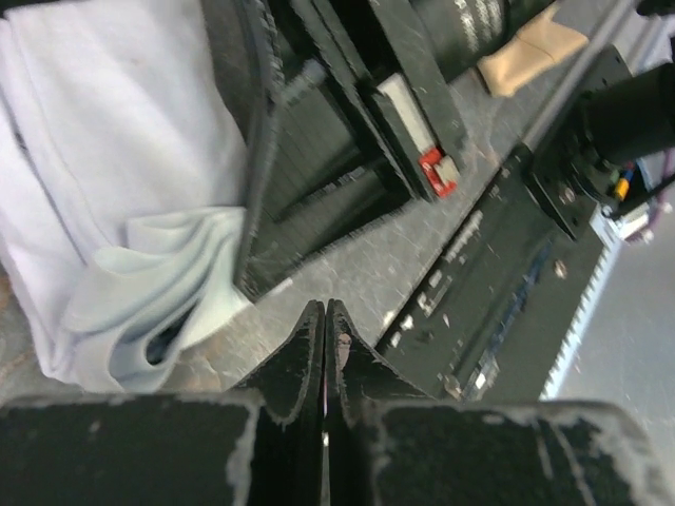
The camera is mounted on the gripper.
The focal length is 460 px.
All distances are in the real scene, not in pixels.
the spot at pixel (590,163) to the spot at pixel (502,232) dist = 4 inches
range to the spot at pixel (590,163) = 14 inches
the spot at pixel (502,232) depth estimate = 12 inches
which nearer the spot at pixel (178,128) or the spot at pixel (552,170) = the spot at pixel (178,128)
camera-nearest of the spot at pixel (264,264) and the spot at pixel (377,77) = the spot at pixel (377,77)
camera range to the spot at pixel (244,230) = 7 inches
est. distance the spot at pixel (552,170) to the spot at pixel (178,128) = 10 inches
